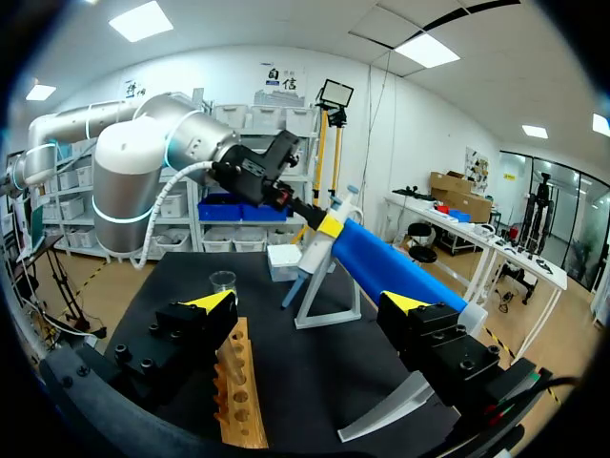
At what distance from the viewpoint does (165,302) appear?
1.356ft

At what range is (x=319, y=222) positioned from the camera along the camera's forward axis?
0.880ft

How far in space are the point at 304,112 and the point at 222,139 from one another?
1681mm

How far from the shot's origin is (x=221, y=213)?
5.559 feet

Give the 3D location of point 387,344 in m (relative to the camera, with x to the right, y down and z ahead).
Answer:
(0.175, 0.274, 0.367)

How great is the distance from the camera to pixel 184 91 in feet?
5.501

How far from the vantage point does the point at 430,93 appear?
2419 mm

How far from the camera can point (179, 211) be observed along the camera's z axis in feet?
5.527

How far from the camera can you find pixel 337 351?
358 mm

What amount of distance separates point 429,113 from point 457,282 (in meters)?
2.630

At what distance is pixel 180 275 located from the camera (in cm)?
55.2

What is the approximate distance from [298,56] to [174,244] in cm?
262.6

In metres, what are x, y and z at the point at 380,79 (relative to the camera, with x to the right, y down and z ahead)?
(1.017, -2.035, 2.198)

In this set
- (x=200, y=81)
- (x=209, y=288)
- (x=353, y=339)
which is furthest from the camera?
(x=200, y=81)

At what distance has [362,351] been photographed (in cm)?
35.5

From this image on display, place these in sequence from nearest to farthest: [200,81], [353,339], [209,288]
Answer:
[353,339]
[209,288]
[200,81]

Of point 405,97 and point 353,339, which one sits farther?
point 405,97

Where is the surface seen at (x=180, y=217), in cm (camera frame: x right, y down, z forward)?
(-128.1, -5.8, 171.1)

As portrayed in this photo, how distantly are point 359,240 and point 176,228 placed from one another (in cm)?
221.1

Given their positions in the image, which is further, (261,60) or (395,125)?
(395,125)

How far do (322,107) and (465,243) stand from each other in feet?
9.719

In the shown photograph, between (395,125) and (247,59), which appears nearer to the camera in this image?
(247,59)

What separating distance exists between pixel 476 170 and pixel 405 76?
8.291 feet
